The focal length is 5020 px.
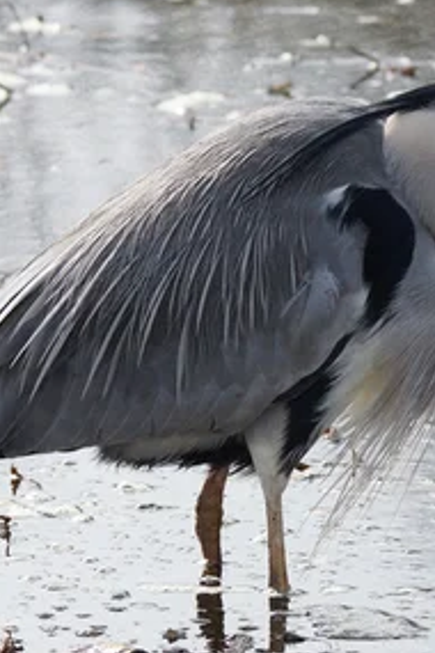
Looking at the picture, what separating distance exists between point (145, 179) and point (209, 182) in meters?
0.42

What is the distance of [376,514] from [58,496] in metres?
0.73

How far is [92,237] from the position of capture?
34.8 feet

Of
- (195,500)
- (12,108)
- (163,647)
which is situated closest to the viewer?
(163,647)

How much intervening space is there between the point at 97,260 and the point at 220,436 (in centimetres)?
46

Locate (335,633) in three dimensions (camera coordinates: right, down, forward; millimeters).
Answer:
(229, 597, 9763)

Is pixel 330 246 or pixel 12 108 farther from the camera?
pixel 12 108

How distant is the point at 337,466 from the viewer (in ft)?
38.5

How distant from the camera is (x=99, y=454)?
10.9 meters

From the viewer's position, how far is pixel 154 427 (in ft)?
34.3

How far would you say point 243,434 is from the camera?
34.9 feet

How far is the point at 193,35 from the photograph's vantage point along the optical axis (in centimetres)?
1991

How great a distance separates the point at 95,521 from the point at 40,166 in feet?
18.0

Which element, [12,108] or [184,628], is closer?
[184,628]

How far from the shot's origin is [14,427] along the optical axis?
1031 centimetres

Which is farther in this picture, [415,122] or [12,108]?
[12,108]

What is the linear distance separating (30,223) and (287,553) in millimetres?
4430

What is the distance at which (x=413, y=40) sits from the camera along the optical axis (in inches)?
770

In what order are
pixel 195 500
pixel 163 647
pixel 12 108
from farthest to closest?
1. pixel 12 108
2. pixel 195 500
3. pixel 163 647

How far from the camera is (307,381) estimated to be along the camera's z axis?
34.4ft

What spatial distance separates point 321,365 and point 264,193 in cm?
38

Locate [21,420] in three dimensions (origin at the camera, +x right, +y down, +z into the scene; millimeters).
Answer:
(-402, 193, 10320)

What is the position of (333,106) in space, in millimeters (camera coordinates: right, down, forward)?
(251, -477, 10888)
